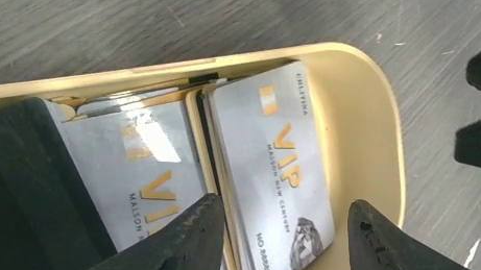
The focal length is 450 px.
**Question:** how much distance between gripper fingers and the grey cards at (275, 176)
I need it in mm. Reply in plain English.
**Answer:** The gap from the gripper tips to the grey cards at (275, 176) is around 31 mm.

